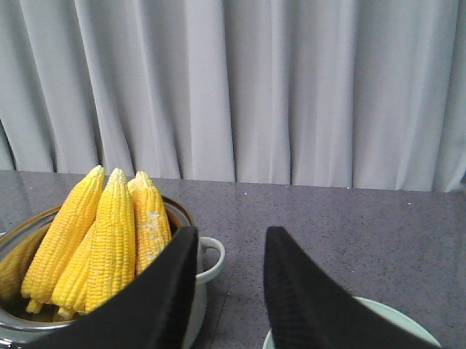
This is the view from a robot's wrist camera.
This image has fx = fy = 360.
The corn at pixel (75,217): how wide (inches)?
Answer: The corn at pixel (75,217): about 1.6 inches.
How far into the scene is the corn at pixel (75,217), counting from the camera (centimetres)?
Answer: About 45.9 centimetres.
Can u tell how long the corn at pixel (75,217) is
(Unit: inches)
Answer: Around 7.0 inches, longest side.
